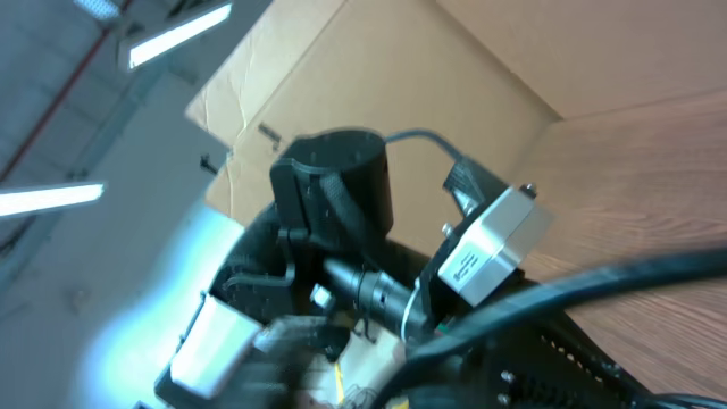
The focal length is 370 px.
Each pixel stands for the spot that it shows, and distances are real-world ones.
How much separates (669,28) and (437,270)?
2.190ft

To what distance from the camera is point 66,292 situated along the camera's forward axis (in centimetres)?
363.5

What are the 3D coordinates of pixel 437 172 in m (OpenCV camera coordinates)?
(0.223, -0.088, 1.063)

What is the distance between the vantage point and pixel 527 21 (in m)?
0.748

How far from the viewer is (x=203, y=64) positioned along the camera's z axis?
3.643 meters

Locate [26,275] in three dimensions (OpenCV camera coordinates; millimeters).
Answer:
(-3307, 721, 3616)

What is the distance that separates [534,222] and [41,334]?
492.6cm

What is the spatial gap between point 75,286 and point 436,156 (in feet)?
13.509

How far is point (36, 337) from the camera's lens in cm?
362.8

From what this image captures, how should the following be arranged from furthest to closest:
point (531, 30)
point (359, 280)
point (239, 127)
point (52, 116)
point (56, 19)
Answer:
1. point (52, 116)
2. point (56, 19)
3. point (239, 127)
4. point (531, 30)
5. point (359, 280)

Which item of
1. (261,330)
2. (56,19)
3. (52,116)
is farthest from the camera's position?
(52,116)

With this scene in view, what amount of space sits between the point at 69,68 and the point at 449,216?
4.071 meters

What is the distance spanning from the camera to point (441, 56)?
3.497ft

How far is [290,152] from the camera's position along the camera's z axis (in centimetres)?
22.8

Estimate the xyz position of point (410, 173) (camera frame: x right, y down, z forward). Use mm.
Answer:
(143, -84, 1055)

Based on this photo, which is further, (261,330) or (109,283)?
(109,283)

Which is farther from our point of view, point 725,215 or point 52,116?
point 52,116

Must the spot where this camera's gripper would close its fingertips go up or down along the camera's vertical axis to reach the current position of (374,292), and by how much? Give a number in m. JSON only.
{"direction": "down", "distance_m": 0.021}

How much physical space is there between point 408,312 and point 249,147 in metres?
0.932

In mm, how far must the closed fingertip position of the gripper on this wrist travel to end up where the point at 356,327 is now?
155

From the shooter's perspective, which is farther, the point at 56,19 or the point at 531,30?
the point at 56,19

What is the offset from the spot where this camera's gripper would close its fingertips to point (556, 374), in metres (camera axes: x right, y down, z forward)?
(0.094, 0.047, 0.080)

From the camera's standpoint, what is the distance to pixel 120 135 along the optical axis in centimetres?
361.2

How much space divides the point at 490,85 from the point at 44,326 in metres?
4.626

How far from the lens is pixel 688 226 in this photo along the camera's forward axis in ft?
1.731

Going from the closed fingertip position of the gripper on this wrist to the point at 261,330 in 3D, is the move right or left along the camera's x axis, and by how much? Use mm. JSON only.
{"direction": "left", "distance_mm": 75}

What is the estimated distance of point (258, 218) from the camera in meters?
0.295
